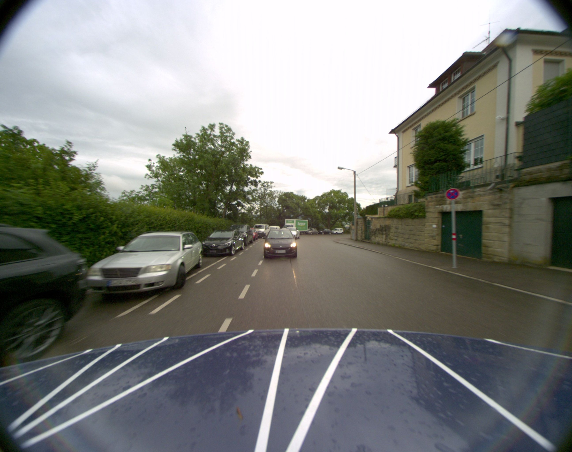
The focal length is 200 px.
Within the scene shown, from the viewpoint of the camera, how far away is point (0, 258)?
2.32m

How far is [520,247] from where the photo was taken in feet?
23.4

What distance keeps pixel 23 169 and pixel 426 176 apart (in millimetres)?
18033

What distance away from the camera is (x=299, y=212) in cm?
4512

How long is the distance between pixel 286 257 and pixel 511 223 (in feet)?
29.4

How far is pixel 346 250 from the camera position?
45.8ft

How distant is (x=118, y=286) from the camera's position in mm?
4089

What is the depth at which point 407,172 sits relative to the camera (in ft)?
69.5

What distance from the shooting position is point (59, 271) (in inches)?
111

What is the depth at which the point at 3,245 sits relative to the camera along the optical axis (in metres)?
2.39

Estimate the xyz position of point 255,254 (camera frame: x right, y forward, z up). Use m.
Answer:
(-1.93, 12.17, -1.60)

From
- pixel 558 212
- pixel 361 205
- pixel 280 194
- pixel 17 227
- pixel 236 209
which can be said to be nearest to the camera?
pixel 17 227

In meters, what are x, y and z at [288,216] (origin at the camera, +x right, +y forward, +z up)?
(0.31, 48.65, 2.74)

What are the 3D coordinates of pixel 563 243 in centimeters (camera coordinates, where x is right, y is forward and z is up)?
(850, 619, -49)

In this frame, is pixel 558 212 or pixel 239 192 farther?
pixel 239 192

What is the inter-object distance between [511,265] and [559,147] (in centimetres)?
406

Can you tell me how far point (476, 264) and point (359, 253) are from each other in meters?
5.41

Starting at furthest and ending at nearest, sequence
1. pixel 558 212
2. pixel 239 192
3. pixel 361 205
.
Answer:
pixel 361 205
pixel 239 192
pixel 558 212

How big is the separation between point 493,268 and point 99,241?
14607mm

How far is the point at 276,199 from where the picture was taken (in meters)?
42.3

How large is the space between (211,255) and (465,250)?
486 inches

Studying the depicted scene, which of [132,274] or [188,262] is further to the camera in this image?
[188,262]

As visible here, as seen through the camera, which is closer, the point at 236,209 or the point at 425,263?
the point at 425,263
